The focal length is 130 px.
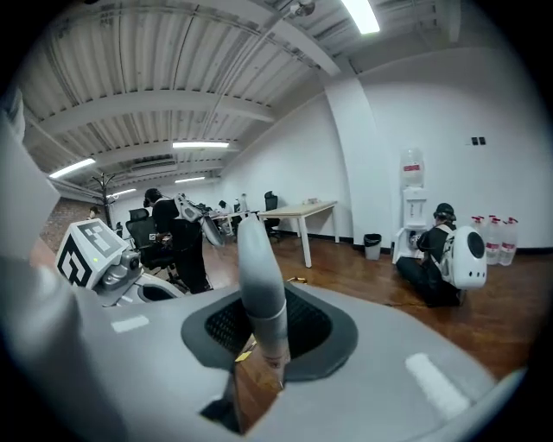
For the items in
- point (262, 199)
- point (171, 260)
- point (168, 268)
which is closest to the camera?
point (171, 260)

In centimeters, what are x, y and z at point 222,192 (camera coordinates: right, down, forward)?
(-241.0, -123.3, 593.6)

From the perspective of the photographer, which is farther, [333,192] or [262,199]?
[262,199]

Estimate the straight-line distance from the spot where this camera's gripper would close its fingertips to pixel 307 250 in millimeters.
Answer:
1608

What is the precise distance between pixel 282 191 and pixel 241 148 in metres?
2.096

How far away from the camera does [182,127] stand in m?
2.400

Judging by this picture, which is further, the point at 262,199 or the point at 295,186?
the point at 262,199

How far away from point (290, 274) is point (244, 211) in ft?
8.296

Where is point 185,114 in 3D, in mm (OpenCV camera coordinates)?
(-1860, -2203, 2013)

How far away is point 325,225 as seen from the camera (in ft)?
7.799

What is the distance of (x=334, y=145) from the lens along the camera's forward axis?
1.823 m

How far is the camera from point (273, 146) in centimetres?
283.1

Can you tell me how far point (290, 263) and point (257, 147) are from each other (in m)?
3.025

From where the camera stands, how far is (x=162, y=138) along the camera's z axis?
2.492m

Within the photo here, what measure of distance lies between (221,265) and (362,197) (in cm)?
248.6

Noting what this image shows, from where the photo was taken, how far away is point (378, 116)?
3.928ft

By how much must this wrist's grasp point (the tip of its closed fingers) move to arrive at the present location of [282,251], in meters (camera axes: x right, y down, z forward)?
(0.186, 0.556, 2.186)

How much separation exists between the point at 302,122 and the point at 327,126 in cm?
54.4

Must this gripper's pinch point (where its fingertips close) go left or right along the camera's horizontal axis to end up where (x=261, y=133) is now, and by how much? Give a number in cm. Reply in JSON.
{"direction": "left", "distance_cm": 28.2}

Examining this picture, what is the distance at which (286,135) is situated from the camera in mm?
2471

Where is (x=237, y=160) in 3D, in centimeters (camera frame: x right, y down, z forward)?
(-124.7, -201.6, 424.5)

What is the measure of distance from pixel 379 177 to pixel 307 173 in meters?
1.297

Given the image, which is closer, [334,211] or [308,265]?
[308,265]

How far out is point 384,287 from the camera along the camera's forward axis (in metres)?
0.928

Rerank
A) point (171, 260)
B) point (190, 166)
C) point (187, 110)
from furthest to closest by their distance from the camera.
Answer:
point (190, 166) > point (187, 110) > point (171, 260)

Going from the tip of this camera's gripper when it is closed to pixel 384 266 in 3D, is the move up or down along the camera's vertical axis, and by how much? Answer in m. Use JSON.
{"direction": "down", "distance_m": 0.522}

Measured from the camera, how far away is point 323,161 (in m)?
2.059
